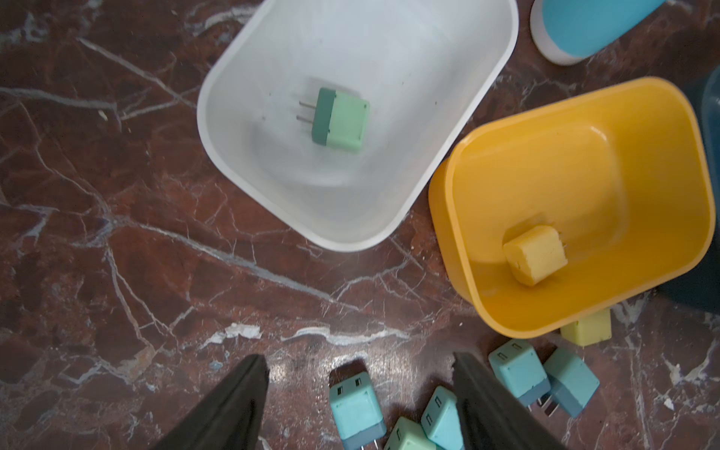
Calculate the distance from the mint green plug @ (343, 120) to the yellow plug @ (536, 255). A rough figure will do.
Answer: 8 in
Checking: how far is the yellow plug @ (536, 255) from my camera right now? A rough figure will do.
Answer: 9 in
Given 6 in, is pixel (592, 103) nearer the camera than that? Write 1 for yes and 0 for no.
Answer: 0
